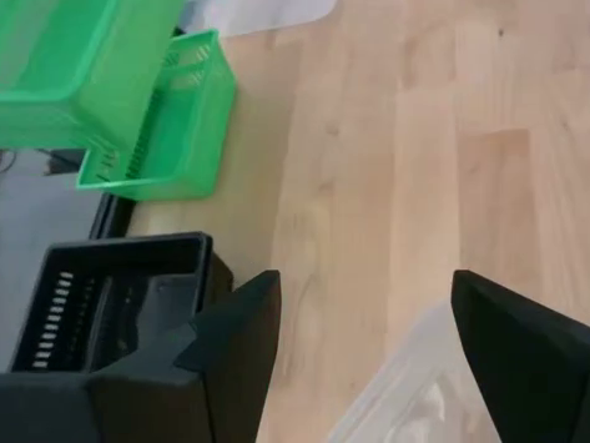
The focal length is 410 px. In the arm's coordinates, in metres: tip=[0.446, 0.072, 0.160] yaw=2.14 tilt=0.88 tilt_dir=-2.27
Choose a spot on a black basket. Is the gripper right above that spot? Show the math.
Black basket: at (124, 287)
Going straight down, the gripper lands at: (438, 367)
Error right in the image ≈ -0.250 m
Error up in the image ≈ 0.072 m
Image right, in the arm's axes = (cos(yaw), sin(yaw)) = (cos(2.14), sin(2.14)) = (-0.539, 0.842)
Image up, in the arm's axes = (-sin(yaw), cos(yaw)) = (-0.842, -0.539)
Move = error right × image right + error up × image up = -0.250 × (-0.539, 0.842) + 0.072 × (-0.842, -0.539) = (0.074, -0.249) m
Goal = tip + move = (0.446, 0.072) + (0.074, -0.249) = (0.520, -0.177) m
Length of the move = √(0.074² + (-0.249)²) = 0.260 m
Lined up (within 0.02 m)? 0.260 ≥ 0.02, so no
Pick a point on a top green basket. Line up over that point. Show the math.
Top green basket: at (46, 58)
Going straight down, the gripper lands at: (438, 367)
Error right in the image ≈ -0.285 m
Error up in the image ≈ 0.247 m
Image right, in the arm's axes = (cos(yaw), sin(yaw)) = (cos(2.14), sin(2.14)) = (-0.539, 0.842)
Image up, in the arm's axes = (-sin(yaw), cos(yaw)) = (-0.842, -0.539)
Move = error right × image right + error up × image up = -0.285 × (-0.539, 0.842) + 0.247 × (-0.842, -0.539) = (-0.054, -0.373) m
Goal = tip + move = (0.446, 0.072) + (-0.054, -0.373) = (0.392, -0.301) m
Length of the move = √((-0.054)² + (-0.373)²) = 0.377 m
Lined up before the move (within 0.02 m)? 0.377 ≥ 0.02, so no
